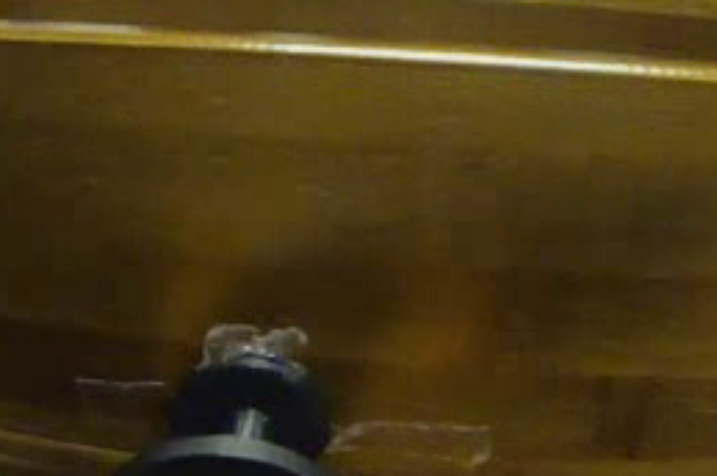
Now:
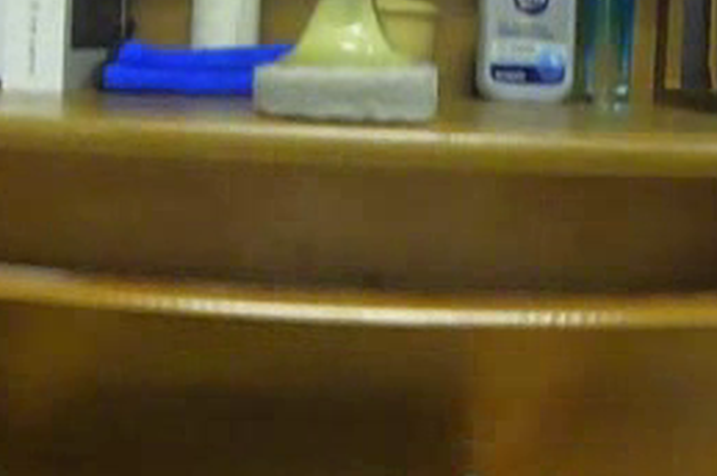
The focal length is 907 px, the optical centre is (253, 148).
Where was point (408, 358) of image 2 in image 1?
[462, 111]
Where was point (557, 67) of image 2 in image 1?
out of view
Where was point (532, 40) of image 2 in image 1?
out of view
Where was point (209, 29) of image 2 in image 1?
out of view
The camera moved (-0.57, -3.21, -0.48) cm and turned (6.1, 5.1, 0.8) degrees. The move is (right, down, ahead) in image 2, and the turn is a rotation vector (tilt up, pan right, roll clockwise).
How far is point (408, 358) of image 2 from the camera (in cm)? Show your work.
In image 1: (462, 111)
Lens distortion: too large to triangulate
Depth by eye: about 14.6 cm
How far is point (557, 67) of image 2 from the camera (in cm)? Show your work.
In image 1: out of view, so can't triangulate
Depth by eye: about 55.4 cm
